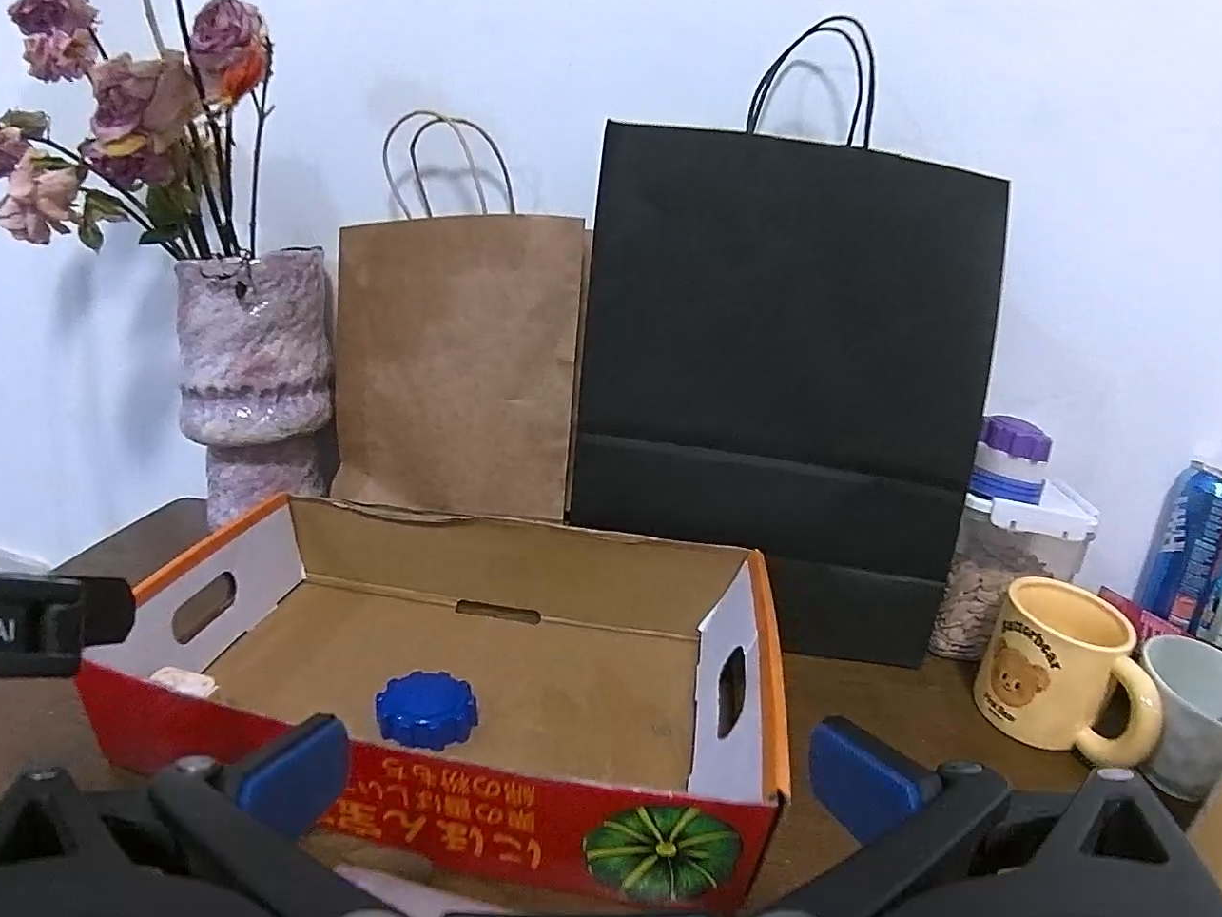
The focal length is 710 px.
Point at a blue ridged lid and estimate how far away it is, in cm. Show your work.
Location: (426, 708)
Endpoints: (375, 710), (477, 710)
Size in the image = 477 - 375 = 102 px
Physical size ~ 5.4 cm
Distance from the camera = focal length * physical size / size in the image = 710 * 5.4 / 102 = 37.6 cm
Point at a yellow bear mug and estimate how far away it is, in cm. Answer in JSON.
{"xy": [1055, 675], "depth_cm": 34.6}
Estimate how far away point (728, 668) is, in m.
0.370
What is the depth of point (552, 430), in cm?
49.4
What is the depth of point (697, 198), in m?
0.380
